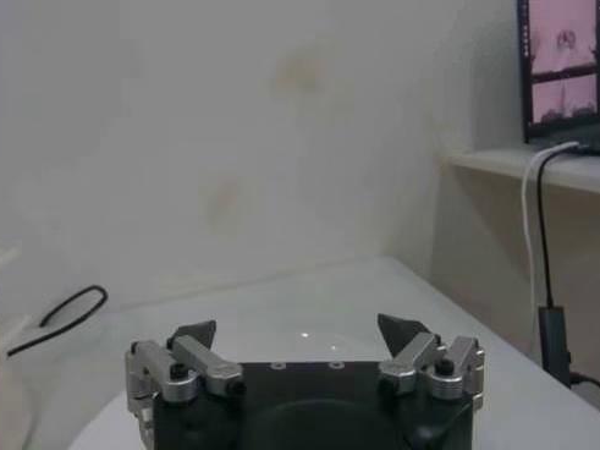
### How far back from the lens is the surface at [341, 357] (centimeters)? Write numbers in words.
Forty-two centimetres

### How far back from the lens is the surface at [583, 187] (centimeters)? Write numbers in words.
Forty-six centimetres

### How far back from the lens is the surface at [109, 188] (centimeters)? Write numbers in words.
Fifty-eight centimetres

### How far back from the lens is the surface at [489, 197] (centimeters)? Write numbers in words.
Seventy-five centimetres

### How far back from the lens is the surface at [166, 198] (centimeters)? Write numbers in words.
Sixty-one centimetres

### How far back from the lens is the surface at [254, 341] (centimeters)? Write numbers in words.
Forty-nine centimetres

